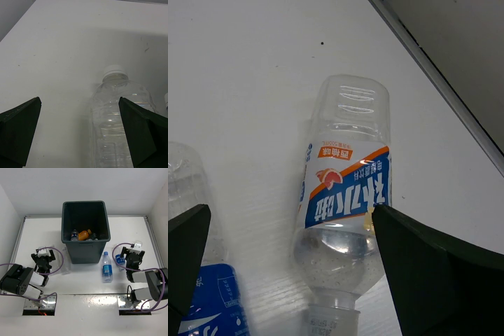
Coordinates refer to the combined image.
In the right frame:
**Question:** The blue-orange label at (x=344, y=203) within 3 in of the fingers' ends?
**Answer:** yes

